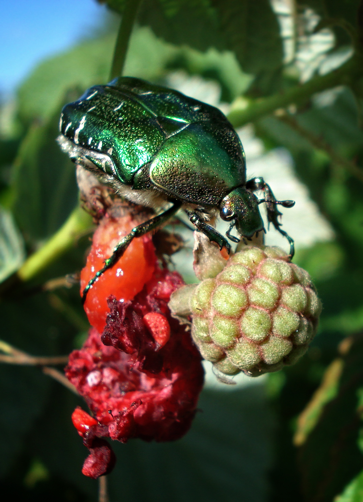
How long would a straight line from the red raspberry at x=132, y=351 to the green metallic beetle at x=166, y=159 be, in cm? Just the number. 1.6
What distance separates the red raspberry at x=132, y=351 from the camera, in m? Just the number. 0.051
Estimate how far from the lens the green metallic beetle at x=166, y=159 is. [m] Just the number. 0.056
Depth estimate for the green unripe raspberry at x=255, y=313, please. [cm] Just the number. 4.9
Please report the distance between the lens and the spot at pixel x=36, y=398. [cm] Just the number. 7.9
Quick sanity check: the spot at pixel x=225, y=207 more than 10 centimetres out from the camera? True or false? false
